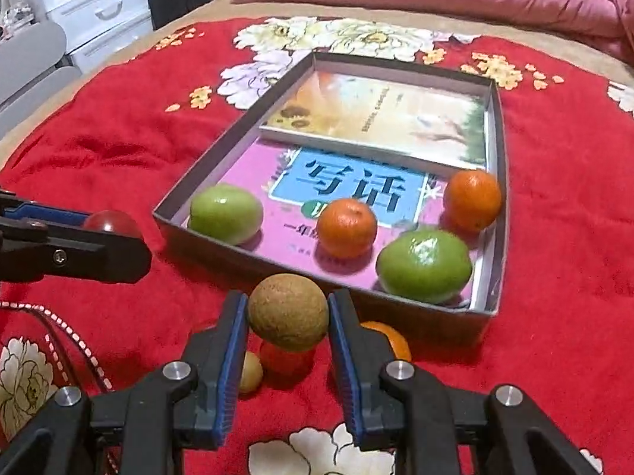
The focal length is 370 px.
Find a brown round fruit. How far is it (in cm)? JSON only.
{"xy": [289, 315], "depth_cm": 10.9}
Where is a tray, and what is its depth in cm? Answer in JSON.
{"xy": [460, 320], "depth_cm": 16.7}
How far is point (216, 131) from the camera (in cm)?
35.8
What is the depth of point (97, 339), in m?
0.209
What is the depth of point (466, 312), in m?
0.163
